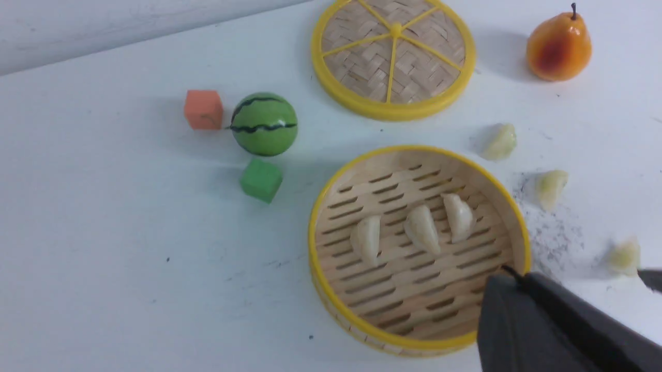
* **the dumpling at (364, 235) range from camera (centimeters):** 48.5
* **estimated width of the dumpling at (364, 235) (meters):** 0.030
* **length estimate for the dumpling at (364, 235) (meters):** 0.047
